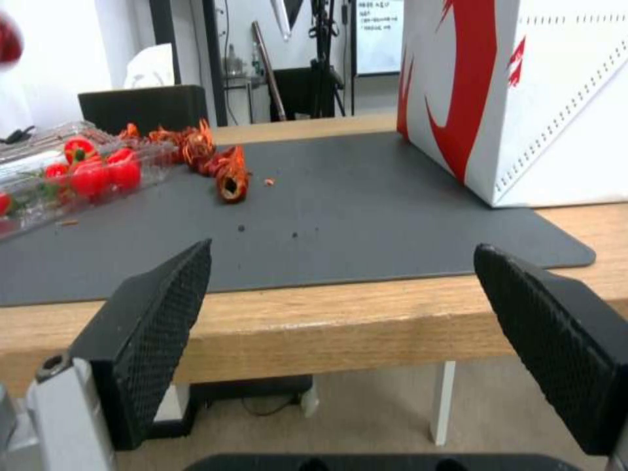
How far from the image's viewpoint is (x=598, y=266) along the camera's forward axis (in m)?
0.17

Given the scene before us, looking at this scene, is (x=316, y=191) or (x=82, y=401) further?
(x=316, y=191)

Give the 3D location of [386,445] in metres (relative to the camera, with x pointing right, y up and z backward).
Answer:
(0.232, -0.508, -1.019)

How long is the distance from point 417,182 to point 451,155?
3.6cm

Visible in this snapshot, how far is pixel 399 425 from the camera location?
107.3 cm

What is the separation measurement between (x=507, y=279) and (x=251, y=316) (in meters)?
0.11

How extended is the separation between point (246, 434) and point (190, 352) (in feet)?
3.46

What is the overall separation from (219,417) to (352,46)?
2.12 m

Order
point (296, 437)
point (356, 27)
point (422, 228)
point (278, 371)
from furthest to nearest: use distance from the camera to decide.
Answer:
point (356, 27)
point (296, 437)
point (422, 228)
point (278, 371)

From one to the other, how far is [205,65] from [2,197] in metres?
1.14

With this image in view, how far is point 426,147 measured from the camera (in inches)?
14.52

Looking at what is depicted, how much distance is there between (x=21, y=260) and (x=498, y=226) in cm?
34.1

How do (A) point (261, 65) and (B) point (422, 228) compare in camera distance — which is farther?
(A) point (261, 65)

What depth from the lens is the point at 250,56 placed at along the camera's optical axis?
8.643 ft

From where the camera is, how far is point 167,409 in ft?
3.56

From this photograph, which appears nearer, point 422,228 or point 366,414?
point 422,228

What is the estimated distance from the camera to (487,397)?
1.09 metres

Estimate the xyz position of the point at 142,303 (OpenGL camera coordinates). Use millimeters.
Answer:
(-46, -14, -83)

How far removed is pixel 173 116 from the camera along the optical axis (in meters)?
0.68

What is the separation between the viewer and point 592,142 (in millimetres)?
212

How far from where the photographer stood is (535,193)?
0.737 ft

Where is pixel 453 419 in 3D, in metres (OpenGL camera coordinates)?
(0.449, -0.449, -1.024)

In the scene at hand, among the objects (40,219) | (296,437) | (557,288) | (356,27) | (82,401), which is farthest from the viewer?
(356,27)
